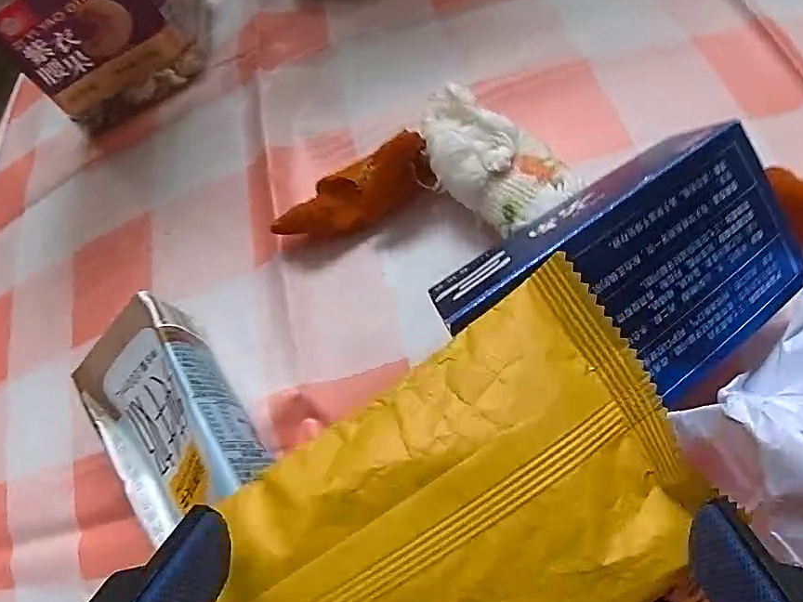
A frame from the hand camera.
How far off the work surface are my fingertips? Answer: I'd estimate 5.4 centimeters.
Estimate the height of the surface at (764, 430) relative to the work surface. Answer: It's 6.6 centimeters up.
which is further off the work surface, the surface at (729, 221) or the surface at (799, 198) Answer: It's the surface at (729, 221).
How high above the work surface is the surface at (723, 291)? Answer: Its height is 4.1 centimeters.
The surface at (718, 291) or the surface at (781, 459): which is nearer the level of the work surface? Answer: It's the surface at (718, 291).
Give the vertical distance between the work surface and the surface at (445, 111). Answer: Its height is 2.4 centimeters.
